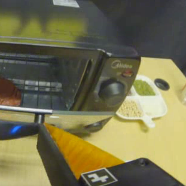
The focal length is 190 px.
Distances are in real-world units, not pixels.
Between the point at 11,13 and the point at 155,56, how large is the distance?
69.8 centimetres

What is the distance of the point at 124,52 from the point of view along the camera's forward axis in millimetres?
233

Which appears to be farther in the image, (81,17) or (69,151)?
(81,17)

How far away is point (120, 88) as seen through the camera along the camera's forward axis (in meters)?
0.25

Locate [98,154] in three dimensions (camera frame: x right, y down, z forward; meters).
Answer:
(0.008, 0.045, 0.121)

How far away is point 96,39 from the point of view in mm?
242

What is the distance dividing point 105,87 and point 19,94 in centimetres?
14.0

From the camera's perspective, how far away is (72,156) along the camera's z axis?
0.379ft

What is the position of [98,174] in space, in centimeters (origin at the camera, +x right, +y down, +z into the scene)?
(0.9, 4.7, 9.1)

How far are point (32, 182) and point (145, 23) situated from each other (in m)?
0.67

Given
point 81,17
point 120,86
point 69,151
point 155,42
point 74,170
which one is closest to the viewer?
point 74,170

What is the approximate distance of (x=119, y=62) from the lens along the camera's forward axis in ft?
0.76

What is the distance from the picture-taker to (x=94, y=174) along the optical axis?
91mm

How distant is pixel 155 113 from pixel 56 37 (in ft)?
1.06

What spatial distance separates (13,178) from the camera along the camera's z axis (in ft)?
0.81

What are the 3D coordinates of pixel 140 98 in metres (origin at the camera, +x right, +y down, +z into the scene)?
(0.118, 0.020, 0.452)

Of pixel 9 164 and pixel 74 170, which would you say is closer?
pixel 74 170

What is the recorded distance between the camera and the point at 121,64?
23.5cm

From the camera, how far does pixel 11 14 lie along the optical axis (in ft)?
0.83

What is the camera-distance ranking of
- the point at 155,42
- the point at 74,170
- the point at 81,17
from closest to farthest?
1. the point at 74,170
2. the point at 81,17
3. the point at 155,42

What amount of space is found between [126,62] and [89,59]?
0.05 m

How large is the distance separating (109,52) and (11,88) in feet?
0.56

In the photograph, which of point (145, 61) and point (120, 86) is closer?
point (120, 86)
